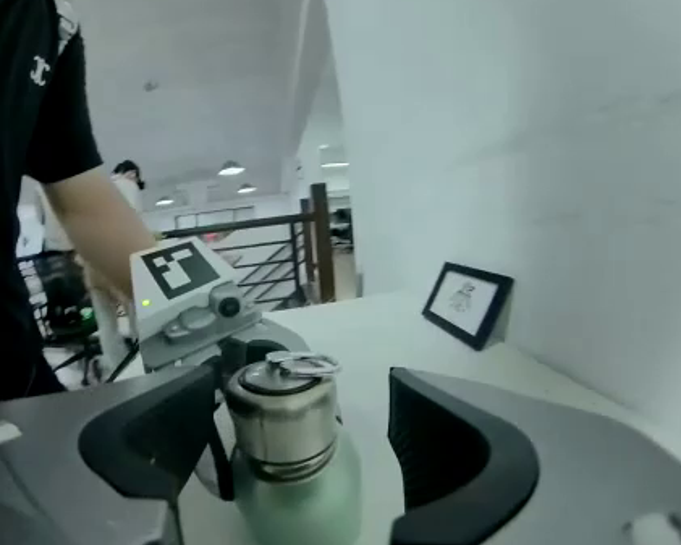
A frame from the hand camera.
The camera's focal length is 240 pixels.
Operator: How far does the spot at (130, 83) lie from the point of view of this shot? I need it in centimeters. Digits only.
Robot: 195.1
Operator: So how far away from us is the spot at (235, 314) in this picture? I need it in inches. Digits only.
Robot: 7.1
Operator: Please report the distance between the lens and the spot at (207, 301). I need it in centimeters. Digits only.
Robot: 17.0
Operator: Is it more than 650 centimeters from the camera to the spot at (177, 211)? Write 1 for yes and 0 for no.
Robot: 0
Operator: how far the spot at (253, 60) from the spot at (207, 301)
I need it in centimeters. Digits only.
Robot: 376.8
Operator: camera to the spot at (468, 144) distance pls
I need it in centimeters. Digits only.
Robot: 34.8
